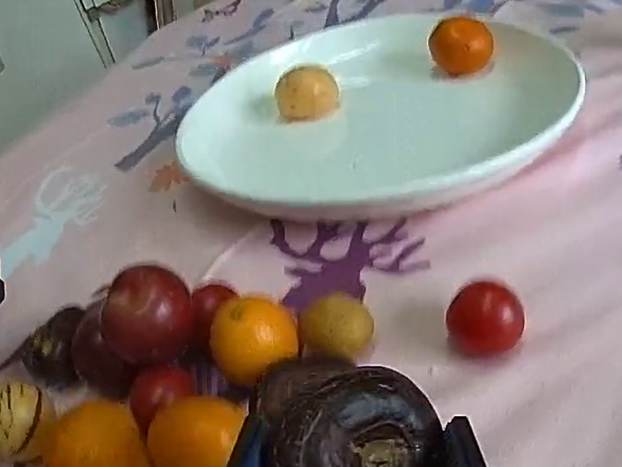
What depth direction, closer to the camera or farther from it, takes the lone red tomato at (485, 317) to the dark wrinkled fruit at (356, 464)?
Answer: closer
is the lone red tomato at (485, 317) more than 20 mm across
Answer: Yep.
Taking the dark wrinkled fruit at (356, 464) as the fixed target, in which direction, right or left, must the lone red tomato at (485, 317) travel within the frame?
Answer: left
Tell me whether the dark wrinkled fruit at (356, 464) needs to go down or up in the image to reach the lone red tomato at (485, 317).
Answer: up
